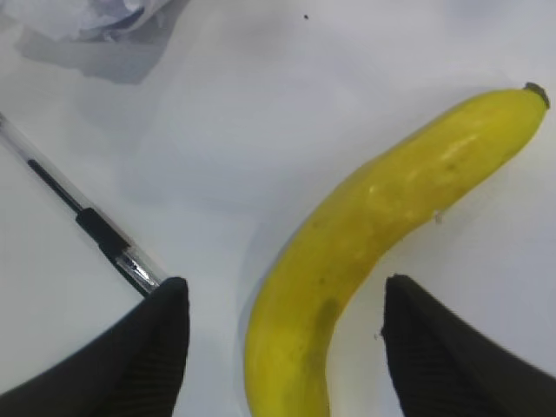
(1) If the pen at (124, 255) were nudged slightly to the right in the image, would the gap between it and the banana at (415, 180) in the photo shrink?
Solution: yes
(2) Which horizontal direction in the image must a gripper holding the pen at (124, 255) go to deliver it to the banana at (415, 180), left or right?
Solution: right
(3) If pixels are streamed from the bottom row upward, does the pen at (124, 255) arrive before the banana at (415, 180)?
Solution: yes
